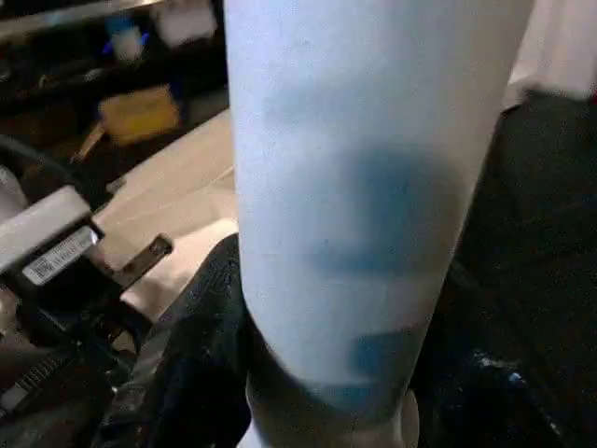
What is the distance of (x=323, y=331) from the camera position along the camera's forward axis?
6.6 centimetres

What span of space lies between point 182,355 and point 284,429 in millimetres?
38

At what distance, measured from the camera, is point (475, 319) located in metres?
0.069

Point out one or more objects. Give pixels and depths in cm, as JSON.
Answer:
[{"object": "leg", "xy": [364, 186], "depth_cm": 5.2}]

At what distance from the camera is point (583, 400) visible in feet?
0.593

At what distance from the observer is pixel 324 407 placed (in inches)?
2.99

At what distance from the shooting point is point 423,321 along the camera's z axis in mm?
71

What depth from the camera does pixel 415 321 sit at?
0.069m

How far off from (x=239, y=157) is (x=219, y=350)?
34 millimetres

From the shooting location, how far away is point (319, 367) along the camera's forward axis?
0.231 feet

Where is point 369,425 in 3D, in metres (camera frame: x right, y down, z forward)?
(0.015, 0.044, 0.080)

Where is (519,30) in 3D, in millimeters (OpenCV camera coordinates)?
(29, -26, 48)

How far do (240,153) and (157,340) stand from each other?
36 mm

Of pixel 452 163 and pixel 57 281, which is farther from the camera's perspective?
pixel 57 281

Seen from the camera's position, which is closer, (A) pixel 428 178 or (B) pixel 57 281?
(A) pixel 428 178

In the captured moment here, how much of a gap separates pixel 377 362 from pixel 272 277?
0.026 m

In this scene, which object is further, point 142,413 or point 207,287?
point 207,287

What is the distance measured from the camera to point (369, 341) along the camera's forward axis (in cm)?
6.7
